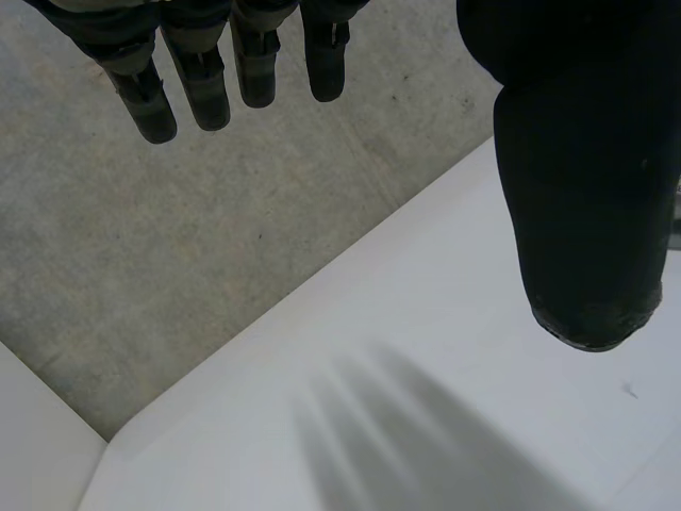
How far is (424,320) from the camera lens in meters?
0.33

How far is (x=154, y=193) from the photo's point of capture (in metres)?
0.59

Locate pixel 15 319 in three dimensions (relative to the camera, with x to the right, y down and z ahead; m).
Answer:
(-0.441, 0.082, 0.560)

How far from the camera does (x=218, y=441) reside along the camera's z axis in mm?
372

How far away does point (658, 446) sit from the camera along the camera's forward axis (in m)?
0.15

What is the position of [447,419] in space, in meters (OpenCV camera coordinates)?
(0.058, 0.088, 0.227)

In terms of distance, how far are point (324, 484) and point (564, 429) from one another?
0.14 meters

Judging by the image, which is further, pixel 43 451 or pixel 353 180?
pixel 353 180

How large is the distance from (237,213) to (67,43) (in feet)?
1.01

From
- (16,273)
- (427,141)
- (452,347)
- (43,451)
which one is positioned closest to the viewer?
(452,347)

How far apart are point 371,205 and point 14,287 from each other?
52.2 centimetres

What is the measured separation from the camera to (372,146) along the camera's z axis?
0.68 metres

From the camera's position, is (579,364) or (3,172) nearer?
(579,364)

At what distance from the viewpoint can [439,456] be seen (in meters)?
0.21

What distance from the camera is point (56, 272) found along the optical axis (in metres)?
0.57

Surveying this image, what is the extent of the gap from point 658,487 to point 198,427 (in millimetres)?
397

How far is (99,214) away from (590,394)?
0.60 meters

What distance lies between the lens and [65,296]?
0.57m

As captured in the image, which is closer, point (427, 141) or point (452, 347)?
point (452, 347)

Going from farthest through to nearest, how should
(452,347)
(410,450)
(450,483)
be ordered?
(452,347) → (410,450) → (450,483)

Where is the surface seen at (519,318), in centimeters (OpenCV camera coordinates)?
(11.3, 3.8, 26.4)

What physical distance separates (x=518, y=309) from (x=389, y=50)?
54.0 centimetres

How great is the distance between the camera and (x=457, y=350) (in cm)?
27.5
